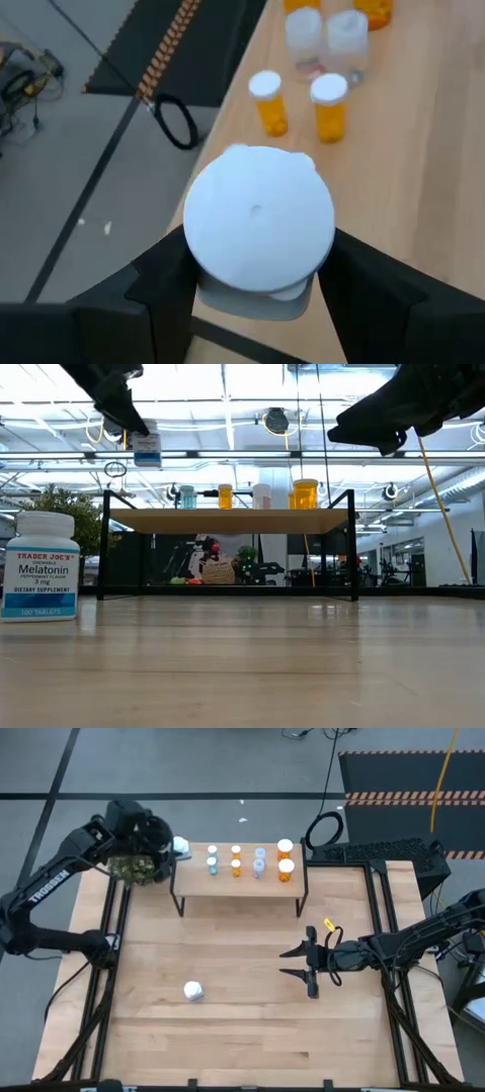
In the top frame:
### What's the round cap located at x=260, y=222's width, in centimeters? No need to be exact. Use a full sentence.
From the image, the width of the round cap located at x=260, y=222 is estimated at 4cm.

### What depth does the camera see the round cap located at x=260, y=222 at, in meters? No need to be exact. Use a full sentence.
The round cap located at x=260, y=222 has a depth from the camera of 0.08m.

